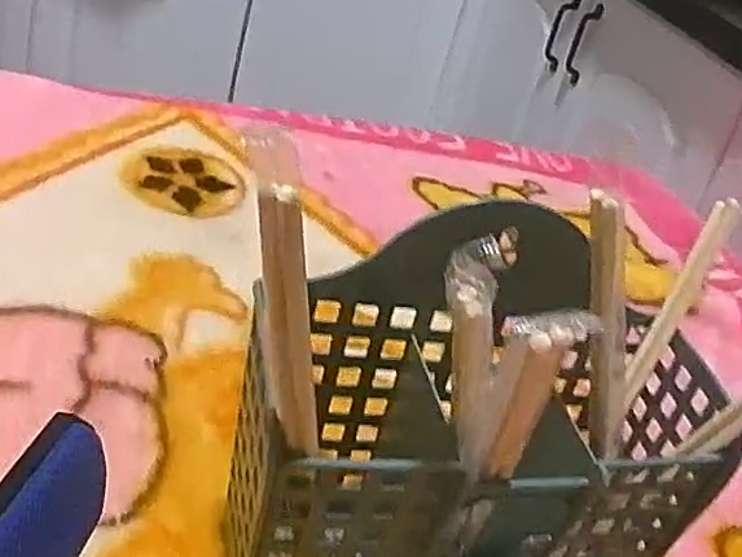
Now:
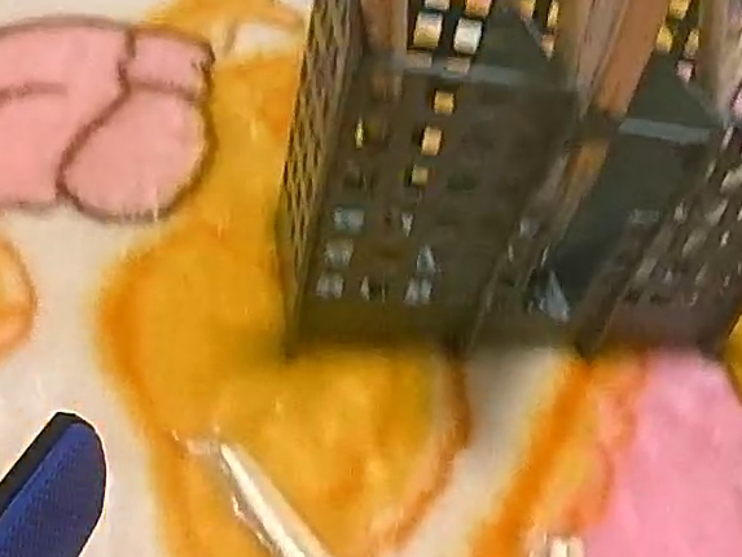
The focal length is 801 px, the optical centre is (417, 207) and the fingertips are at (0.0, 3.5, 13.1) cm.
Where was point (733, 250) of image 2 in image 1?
[626, 548]
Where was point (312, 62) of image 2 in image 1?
[250, 392]
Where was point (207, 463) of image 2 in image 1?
out of view
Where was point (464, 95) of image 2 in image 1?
[369, 477]
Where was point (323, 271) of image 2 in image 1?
out of view
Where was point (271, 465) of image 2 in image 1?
out of view
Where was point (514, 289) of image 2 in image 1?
out of view
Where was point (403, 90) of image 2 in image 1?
[317, 477]
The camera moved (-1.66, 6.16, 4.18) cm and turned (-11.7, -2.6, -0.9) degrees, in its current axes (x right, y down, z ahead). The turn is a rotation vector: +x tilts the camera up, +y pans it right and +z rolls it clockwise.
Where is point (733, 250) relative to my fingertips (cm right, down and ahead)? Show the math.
Match in image 1: (626, 548)
Lens distortion: too large to triangulate
Depth ≈ 26.6 cm
Right of the camera ≈ 11.1 cm
Down from the camera ≈ 1.5 cm
From the fingertips = (right, down, depth) − fingertips = (11.1, 1.5, 26.6) − (0.0, 3.5, 13.1) = (11.1, -2.0, 13.5) cm
Between the fingers? no
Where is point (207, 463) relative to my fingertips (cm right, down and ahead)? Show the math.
Match in image 1: out of view, so can't triangulate
Depth ≈ 21.3 cm
Right of the camera ≈ -6.0 cm
Down from the camera ≈ 7.2 cm
From the fingertips = (right, down, depth) − fingertips = (-6.0, 7.2, 21.3) − (0.0, 3.5, 13.1) = (-6.0, 3.7, 8.2) cm
Between the fingers? no
